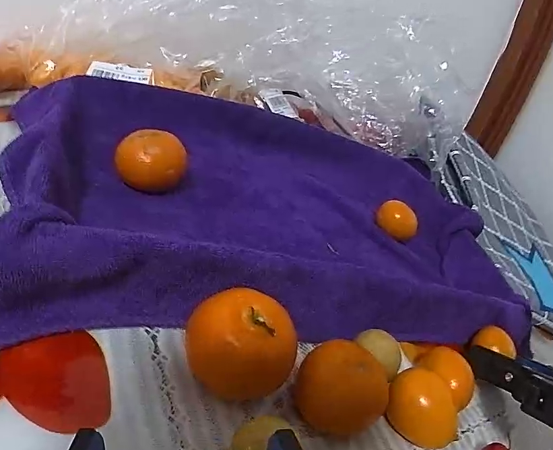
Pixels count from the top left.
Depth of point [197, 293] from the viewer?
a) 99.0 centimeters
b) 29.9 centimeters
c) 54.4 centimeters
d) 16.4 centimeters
d
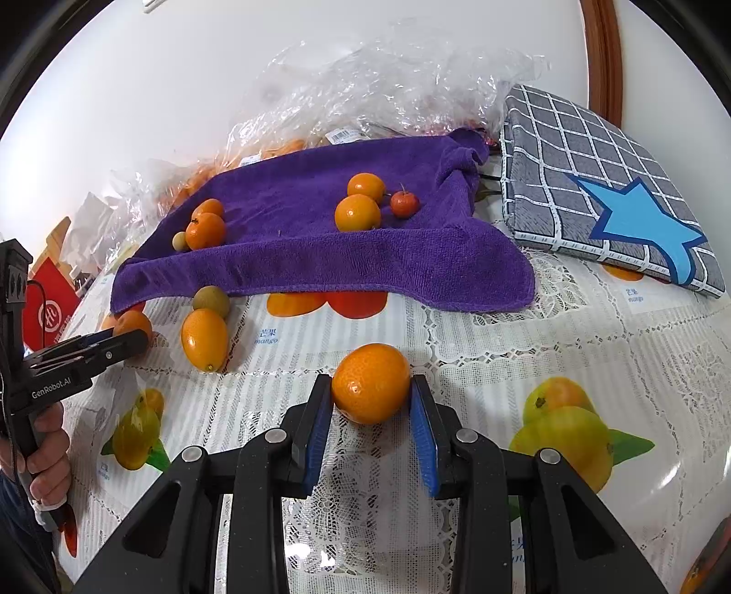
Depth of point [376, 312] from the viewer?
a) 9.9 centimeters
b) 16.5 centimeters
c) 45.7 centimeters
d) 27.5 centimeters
b
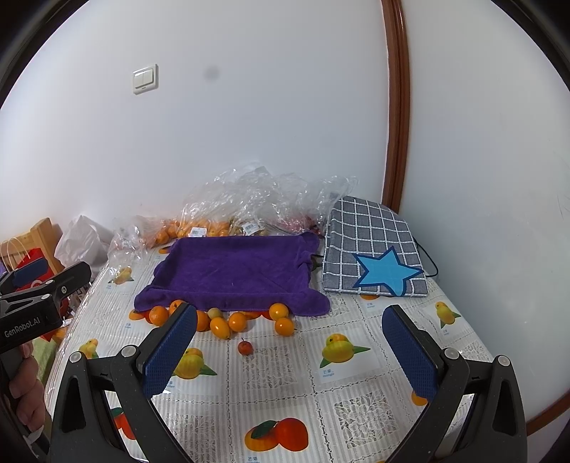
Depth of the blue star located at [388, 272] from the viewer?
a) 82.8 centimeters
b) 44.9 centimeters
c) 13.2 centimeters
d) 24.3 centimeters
b
